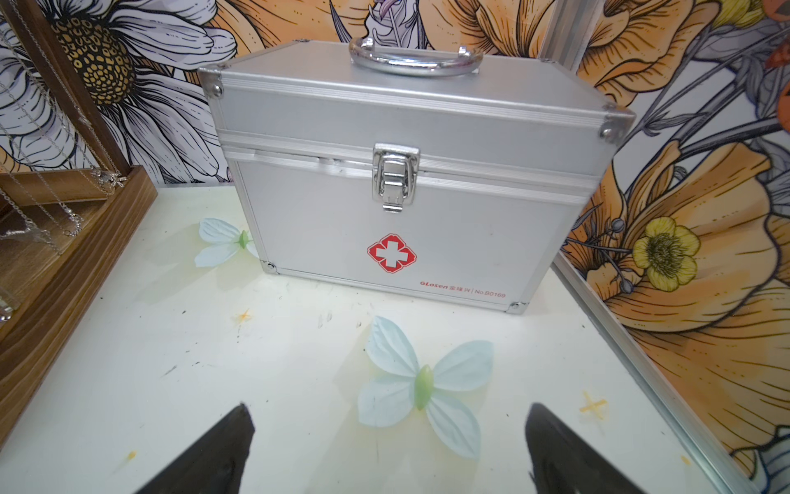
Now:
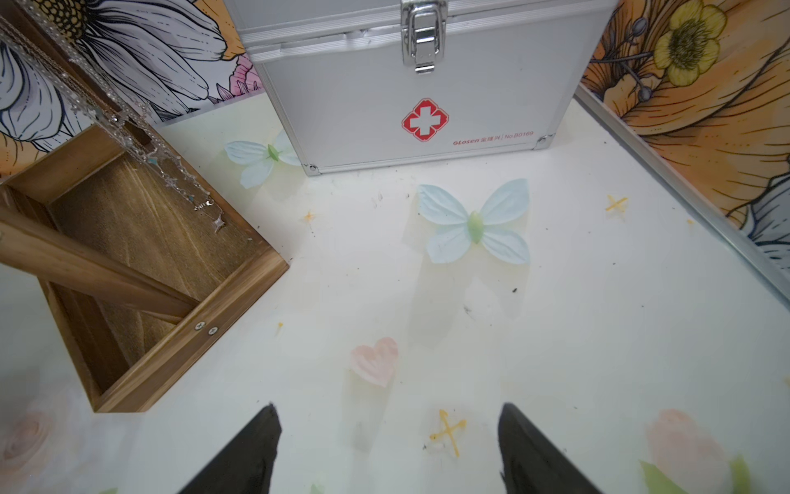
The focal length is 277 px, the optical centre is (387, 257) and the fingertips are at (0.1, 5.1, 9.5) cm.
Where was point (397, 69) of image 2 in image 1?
[365, 201]
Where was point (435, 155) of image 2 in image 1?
[400, 289]
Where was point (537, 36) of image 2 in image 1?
[506, 209]
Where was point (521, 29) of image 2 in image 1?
[492, 200]
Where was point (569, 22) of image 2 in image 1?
[539, 207]
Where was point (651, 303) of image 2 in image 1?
out of view
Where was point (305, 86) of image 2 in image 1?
[275, 190]
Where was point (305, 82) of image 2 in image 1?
[276, 187]
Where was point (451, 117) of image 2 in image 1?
[418, 257]
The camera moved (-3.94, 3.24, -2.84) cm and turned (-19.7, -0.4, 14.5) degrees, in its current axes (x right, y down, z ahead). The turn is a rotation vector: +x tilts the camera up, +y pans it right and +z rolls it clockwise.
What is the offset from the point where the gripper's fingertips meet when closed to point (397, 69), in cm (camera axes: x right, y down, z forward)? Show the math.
In image 1: (365, 201)
Lens distortion: small
Corrected for the turn = (365, 201) rotated by (19.7, 0.4, -14.5) degrees = (336, 100)
Shift in x = 336 - 397 = -61 px
Pixels from centre = 336 - 387 = -51 px
Depth = (focal length × move right - pixels from centre × move ahead) / shift = (277 × (-3.94) - (-51) × (-2.84)) / (-61) = (-1091.38 - 144.84) / (-61) = -1236.22 / (-61) = 20.3 cm
Right of the camera ≈ 0.7 cm
Down from the camera ≈ -12.9 cm
From the fingertips = (right, down, depth) - fingertips = (0.7, -12.9, 20.3) - (0.1, 5.1, 9.5) = (0.6, -18.0, 10.8) cm
If I closed now, would that point be between the fingertips? no
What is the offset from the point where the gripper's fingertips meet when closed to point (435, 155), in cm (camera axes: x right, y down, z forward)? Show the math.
In image 1: (400, 289)
Lens distortion: small
Corrected for the turn = (400, 289) rotated by (19.7, 0.4, -14.5) degrees = (398, 189)
Shift in x = 398 - 435 = -37 px
Pixels from centre = 398 - 387 = 11 px
Depth = (focal length × move right - pixels from centre × move ahead) / shift = (277 × (-3.94) - 11 × (-2.84)) / (-37) = (-1091.38 - (-31.24)) / (-37) = -1060.14 / (-37) = 28.7 cm
Right of the camera ≈ 4.9 cm
Down from the camera ≈ -9.9 cm
From the fingertips = (right, down, depth) - fingertips = (4.9, -9.9, 28.7) - (0.1, 5.1, 9.5) = (4.8, -15.0, 19.2) cm
If I closed now, would that point be between the fingertips? no
